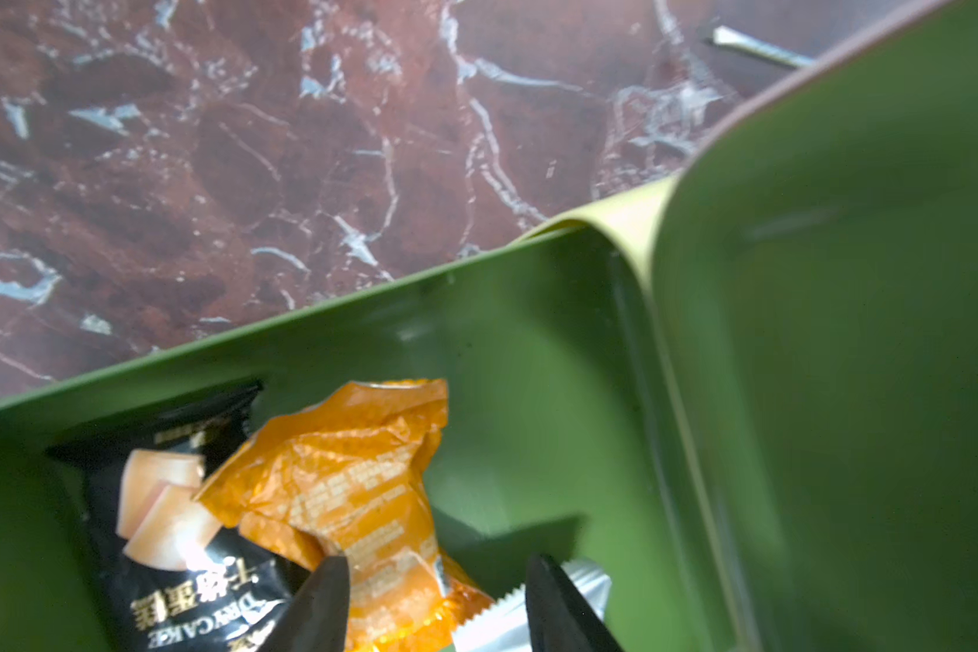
- What's the fingertip-to-target distance if the target is the black packet near (189, 621)?
- ~70 millimetres
- With depth held fixed, what translation aligns the gripper with the orange cookie packet near (318, 490)?
- 30 millimetres left and 12 millimetres up
- What is the depth gap between the gripper fingertips and the orange cookie packet near (318, 490), along the approach direction only?
- ~12 millimetres
